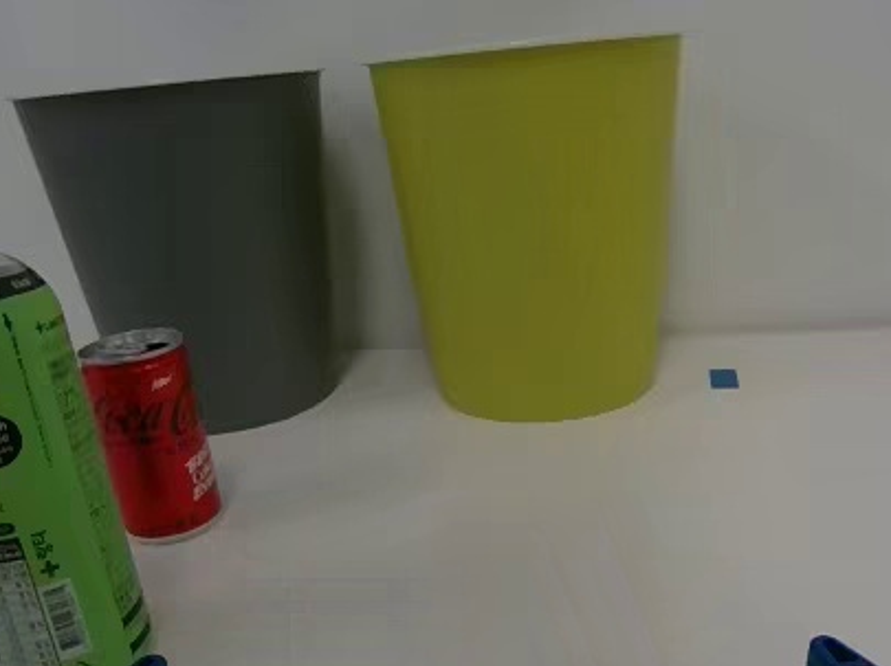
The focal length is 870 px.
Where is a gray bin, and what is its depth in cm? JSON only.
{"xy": [192, 245], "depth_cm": 53.8}
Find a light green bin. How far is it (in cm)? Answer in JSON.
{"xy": [542, 227], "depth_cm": 50.7}
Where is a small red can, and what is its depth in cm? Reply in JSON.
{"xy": [150, 438], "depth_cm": 43.2}
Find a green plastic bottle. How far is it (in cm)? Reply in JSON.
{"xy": [25, 513], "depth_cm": 30.8}
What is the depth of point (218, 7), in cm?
63.5
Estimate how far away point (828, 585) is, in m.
0.375
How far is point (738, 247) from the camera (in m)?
0.677
